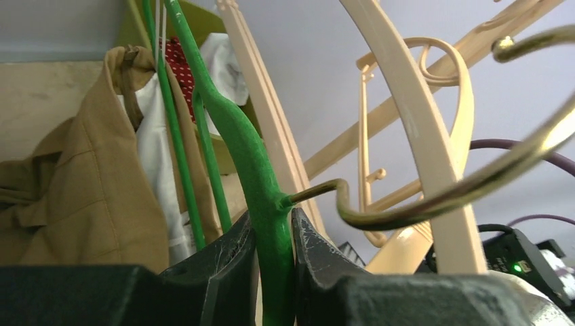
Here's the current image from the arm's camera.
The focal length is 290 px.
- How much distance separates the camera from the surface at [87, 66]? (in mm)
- 568 mm
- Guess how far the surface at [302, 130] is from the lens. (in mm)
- 777 mm
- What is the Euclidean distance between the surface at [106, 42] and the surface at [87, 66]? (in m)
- 0.068 m
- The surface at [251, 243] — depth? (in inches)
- 3.9 in
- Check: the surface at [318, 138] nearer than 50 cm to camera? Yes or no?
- no
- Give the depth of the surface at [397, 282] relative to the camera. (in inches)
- 1.3 in
